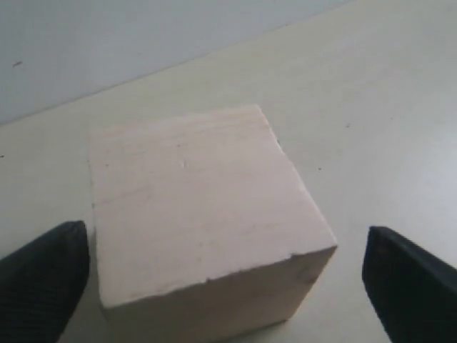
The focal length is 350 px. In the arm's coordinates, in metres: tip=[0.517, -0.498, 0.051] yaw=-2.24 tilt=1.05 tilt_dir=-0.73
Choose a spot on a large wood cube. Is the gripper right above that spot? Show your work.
Large wood cube: at (216, 241)
Going straight down, the gripper lands at: (231, 249)
Gap right in the picture ≈ -0.006 m
Gap up in the picture ≈ 0.001 m
Picture right, in the arm's axes = (cos(yaw), sin(yaw)) = (cos(-2.24), sin(-2.24)) = (-0.620, -0.784)
Picture up, in the arm's axes = (-sin(yaw), cos(yaw)) = (0.784, -0.620)
Move = gap right × picture right + gap up × picture up = -0.006 × (-0.620, -0.784) + 0.001 × (0.784, -0.620) = (0.005, 0.004) m
New position = tip + move = (0.517, -0.498) + (0.005, 0.004) = (0.522, -0.494) m
Distance to move = √(0.005² + 0.004²) = 0.006 m
Lined up (within 0.02 m)? 0.006 < 0.02, so yes
